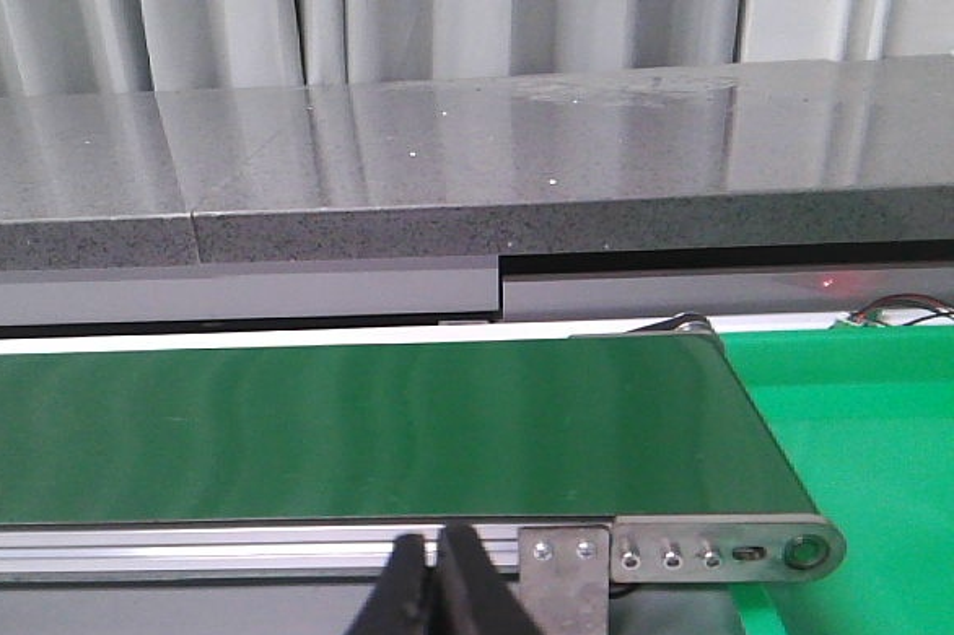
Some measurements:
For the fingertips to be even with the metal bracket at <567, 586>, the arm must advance 159mm.
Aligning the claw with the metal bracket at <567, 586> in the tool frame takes 49mm right and 112mm down.
